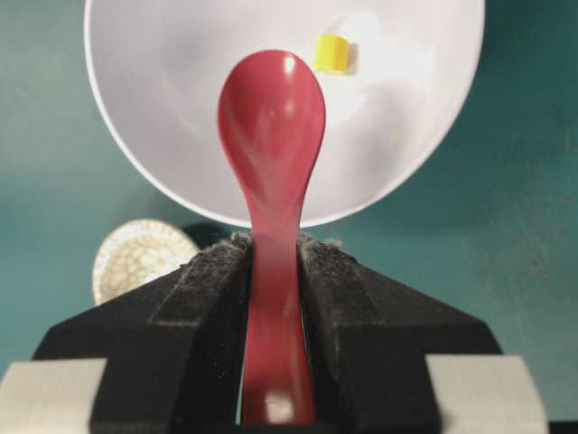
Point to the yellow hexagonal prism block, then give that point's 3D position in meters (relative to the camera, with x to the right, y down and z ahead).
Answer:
(331, 53), at (0.019, -0.072, 0.245)

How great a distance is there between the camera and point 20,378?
7.4cm

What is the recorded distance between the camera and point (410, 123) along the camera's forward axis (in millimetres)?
229

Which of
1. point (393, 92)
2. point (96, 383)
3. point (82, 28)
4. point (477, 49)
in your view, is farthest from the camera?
point (82, 28)

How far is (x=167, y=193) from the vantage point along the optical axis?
8.91 inches

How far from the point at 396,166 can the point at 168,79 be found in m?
0.105

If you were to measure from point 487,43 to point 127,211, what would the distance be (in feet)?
0.631

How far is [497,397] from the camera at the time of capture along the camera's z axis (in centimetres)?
7.3

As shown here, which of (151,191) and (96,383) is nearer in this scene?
(96,383)

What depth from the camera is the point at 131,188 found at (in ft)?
1.002

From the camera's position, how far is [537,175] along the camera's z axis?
26.0 cm

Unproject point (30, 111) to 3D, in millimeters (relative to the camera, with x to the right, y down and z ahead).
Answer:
(-136, -61, 313)

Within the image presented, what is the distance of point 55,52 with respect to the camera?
1.000 feet

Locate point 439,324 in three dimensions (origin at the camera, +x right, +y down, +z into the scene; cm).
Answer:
(2.3, 1.4, 8.6)

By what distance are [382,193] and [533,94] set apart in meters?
0.096

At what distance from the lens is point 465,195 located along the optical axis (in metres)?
0.268

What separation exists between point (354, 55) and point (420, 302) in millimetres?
178

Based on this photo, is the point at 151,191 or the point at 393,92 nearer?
the point at 393,92
